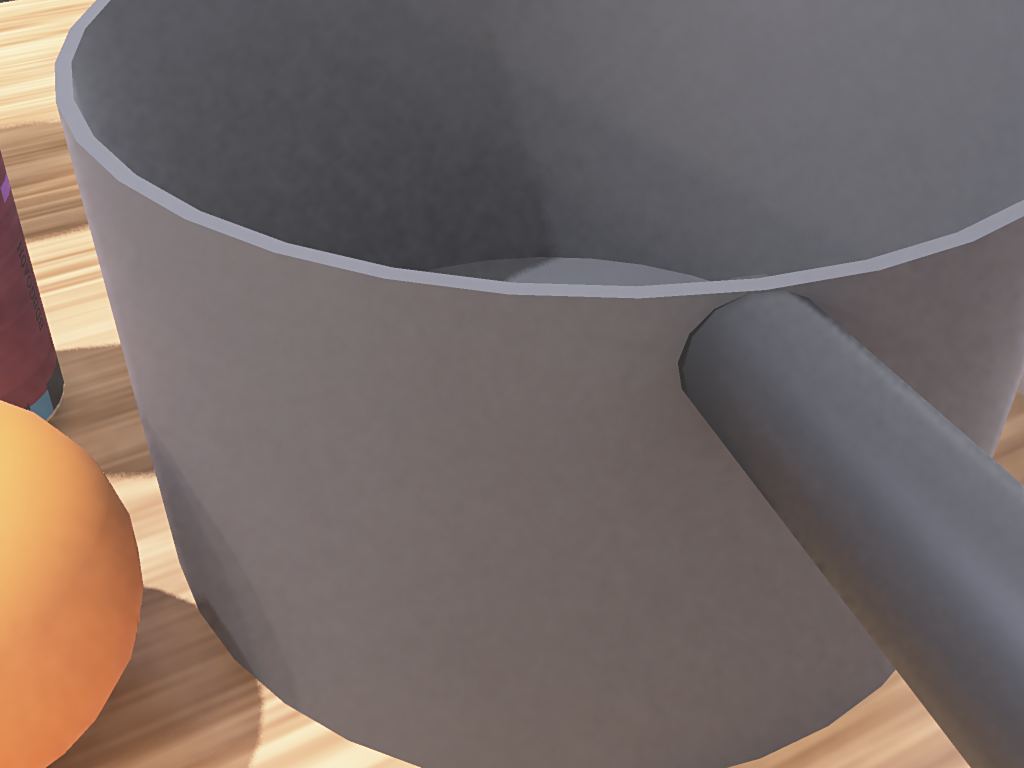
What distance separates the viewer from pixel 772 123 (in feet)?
1.097

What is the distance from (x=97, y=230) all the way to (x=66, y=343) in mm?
151

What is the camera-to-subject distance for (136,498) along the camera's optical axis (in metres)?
0.298

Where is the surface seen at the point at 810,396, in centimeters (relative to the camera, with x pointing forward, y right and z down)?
(13.9, 3.4, 0.1)

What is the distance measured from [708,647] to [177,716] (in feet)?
0.364

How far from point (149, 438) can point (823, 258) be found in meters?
0.192

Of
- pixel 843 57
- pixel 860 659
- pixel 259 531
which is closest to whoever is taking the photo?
pixel 259 531

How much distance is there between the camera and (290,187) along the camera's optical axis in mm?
330

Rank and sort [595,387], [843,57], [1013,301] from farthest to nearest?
[843,57]
[1013,301]
[595,387]

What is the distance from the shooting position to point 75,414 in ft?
1.065

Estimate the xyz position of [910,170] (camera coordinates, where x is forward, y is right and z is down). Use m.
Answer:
(0.303, 0.100, -0.054)

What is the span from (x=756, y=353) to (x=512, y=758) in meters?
0.111

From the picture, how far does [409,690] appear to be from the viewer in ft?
0.730

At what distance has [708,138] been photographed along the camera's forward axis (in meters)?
0.348

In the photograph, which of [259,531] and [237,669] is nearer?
[259,531]

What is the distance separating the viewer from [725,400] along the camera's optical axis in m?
0.154

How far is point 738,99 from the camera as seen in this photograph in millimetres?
337

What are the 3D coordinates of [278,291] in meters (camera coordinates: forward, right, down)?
(0.175, -0.034, -0.013)

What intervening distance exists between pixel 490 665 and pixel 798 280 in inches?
3.54

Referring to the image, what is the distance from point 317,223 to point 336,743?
0.514ft

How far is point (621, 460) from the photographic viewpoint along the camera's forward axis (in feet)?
0.589

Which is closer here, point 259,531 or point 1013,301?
point 1013,301
